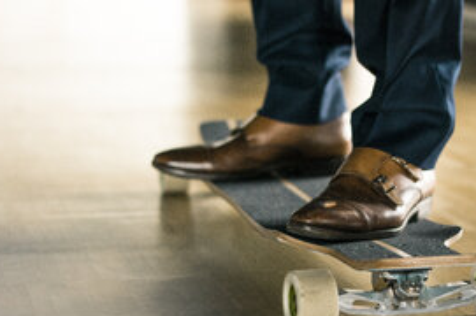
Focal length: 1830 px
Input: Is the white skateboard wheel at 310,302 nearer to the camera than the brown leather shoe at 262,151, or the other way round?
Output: The white skateboard wheel
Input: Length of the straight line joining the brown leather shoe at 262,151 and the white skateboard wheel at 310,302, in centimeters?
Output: 45.5 cm
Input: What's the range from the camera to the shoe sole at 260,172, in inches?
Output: 95.0 in
